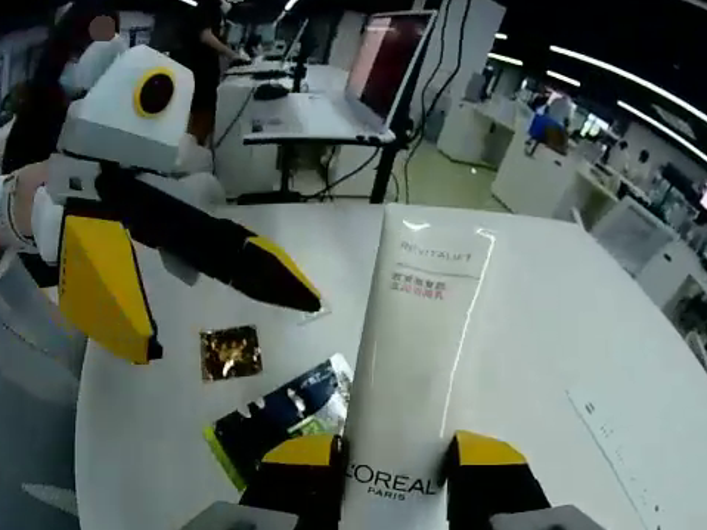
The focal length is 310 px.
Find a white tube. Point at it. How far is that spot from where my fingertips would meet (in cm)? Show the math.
Where the fingertips would meet: at (424, 418), depth ~ 12.8 cm
White tube: at (430, 269), depth ~ 12.7 cm
Ahead = object depth - fingertip depth = 12.7 - 12.8 = -0.1 cm
Right of the fingertips ~ 0.2 cm
Down from the fingertips ~ -6.4 cm
Total distance = sqrt(ahead**2 + right**2 + down**2) = sqrt((-0.1)**2 + 0.2**2 + (-6.4)**2) = 6.4 cm
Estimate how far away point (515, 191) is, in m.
2.589
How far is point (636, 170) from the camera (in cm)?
342.7
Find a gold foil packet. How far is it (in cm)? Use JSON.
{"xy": [229, 350], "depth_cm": 28.2}
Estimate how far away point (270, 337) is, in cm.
30.9
